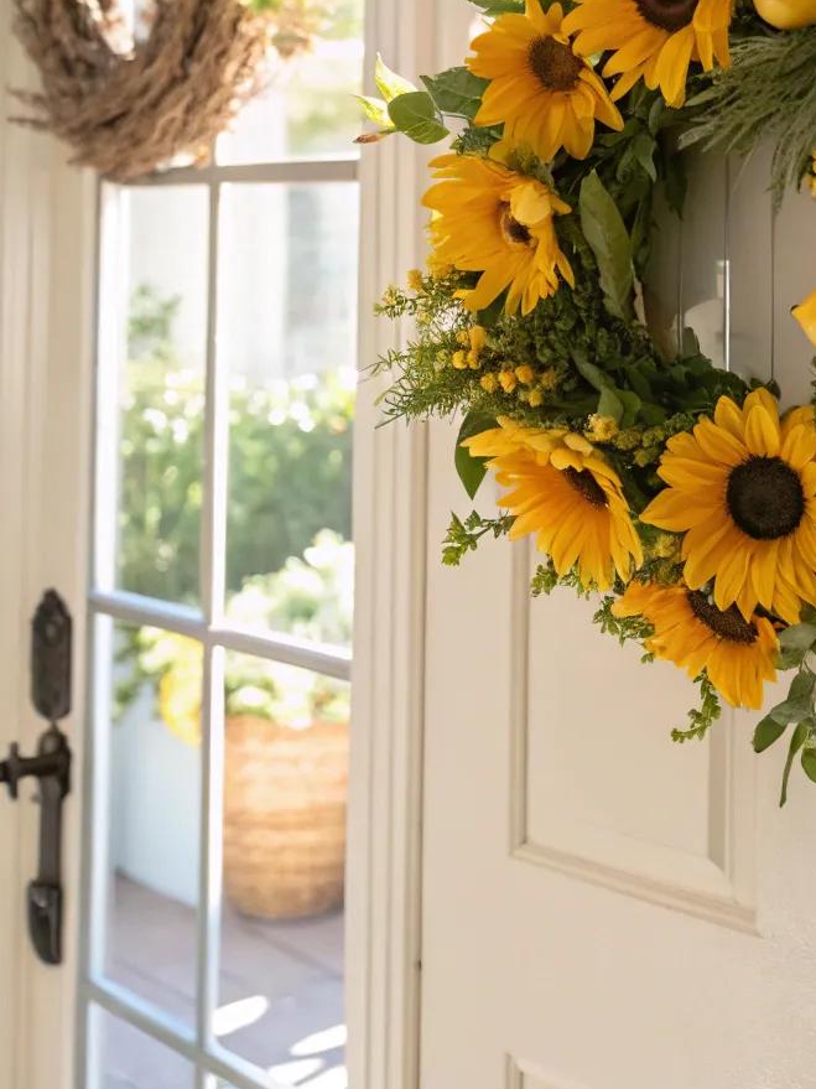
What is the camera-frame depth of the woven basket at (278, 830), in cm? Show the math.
Edges: (287, 724), (281, 921)
Real span across the line of sight ≈ 19.2 cm
Apparent span = √((287 − 281)² + (921 − 724)²) = 197 px
Focal length ≈ 1610 px
Distance = focal length × real span / apparent span = 1610 × 19.2 / 197 = 156.9 cm
